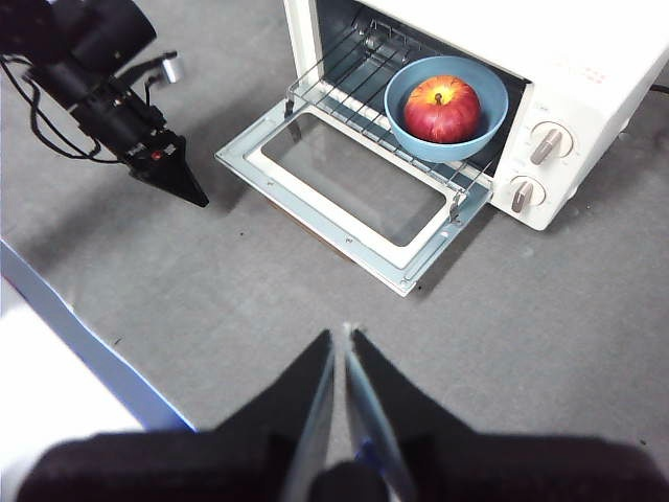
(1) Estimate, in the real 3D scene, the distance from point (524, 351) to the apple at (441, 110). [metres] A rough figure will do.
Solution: The vector from point (524, 351) to the apple at (441, 110) has a length of 0.25 metres.
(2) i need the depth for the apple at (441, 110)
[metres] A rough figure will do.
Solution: As far as I can tell, the apple at (441, 110) is 0.45 metres from the camera.
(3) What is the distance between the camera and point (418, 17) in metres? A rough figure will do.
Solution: Point (418, 17) lies at roughly 0.42 metres from the camera.
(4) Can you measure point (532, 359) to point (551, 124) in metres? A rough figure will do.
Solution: The segment joining point (532, 359) and point (551, 124) has a length of 0.23 metres.
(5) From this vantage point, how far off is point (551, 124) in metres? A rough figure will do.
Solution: The picture puts point (551, 124) at a depth of 0.40 metres.
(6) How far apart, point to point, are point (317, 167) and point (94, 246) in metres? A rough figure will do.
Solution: The estimated distance from point (94, 246) to point (317, 167) is 0.28 metres.
